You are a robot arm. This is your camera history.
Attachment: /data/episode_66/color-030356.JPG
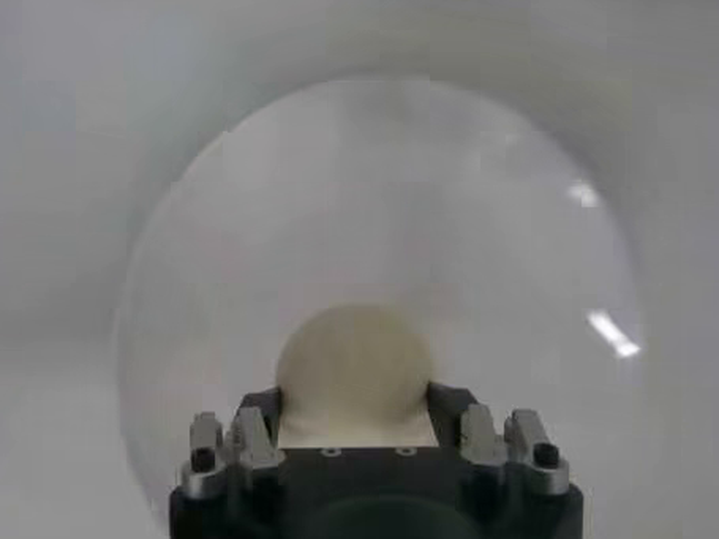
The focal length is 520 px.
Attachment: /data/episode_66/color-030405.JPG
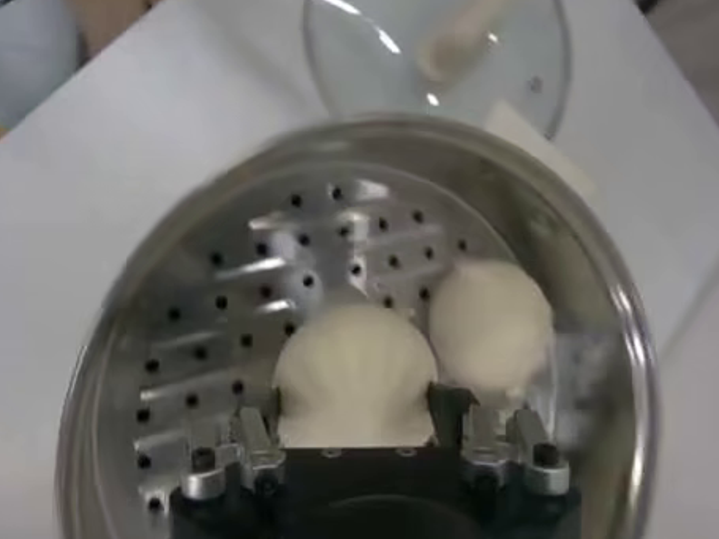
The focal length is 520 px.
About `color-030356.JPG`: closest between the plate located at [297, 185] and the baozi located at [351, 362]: The baozi.
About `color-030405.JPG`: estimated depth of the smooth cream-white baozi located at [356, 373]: 223 millimetres.
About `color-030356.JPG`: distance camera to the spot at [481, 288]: 318 millimetres.
